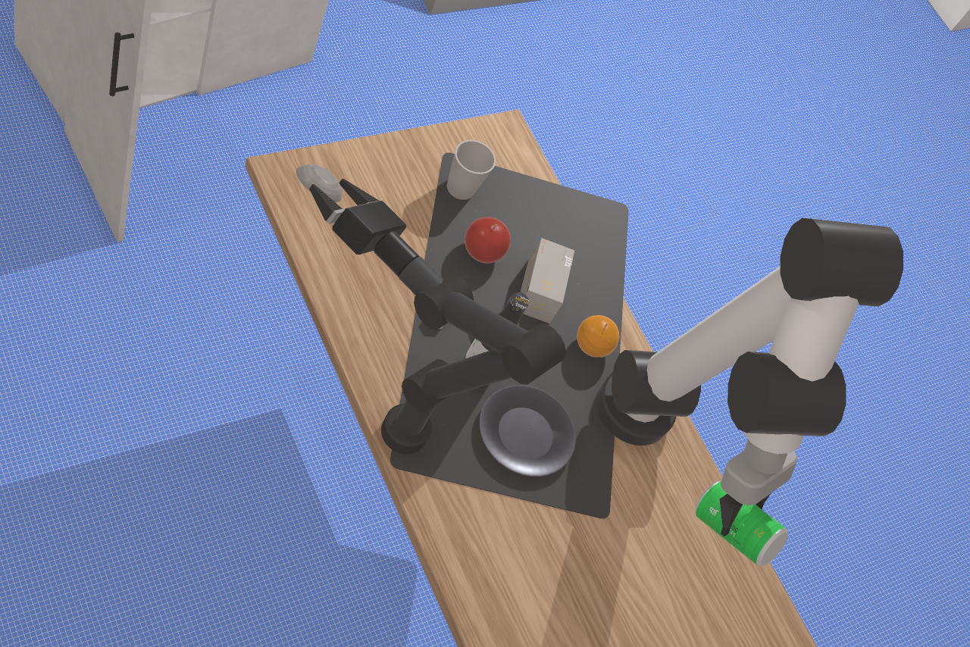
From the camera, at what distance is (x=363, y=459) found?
2719 millimetres

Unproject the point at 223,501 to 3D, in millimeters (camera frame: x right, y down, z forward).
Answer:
(-528, 358, 2577)

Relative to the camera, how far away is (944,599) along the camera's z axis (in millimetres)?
2985

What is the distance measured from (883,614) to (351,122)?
5.663 feet

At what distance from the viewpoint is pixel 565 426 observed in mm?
2128

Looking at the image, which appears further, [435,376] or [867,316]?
[867,316]

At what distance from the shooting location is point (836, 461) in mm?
3099

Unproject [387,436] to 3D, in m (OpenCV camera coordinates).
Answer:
(-0.153, 0.178, 2.005)

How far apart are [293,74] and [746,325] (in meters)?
1.776

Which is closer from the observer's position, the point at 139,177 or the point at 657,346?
the point at 139,177

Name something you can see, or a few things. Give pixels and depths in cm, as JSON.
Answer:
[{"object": "box", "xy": [546, 279], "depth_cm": 220.4}, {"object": "plate", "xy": [527, 430], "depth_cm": 211.1}]

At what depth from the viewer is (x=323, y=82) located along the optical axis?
323.0cm

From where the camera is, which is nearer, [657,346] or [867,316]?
[657,346]

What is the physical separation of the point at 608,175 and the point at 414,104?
0.542m

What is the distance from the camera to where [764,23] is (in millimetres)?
3882

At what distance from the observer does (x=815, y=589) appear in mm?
2893

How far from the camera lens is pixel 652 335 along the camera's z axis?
3.129 metres

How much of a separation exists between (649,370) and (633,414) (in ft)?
0.391
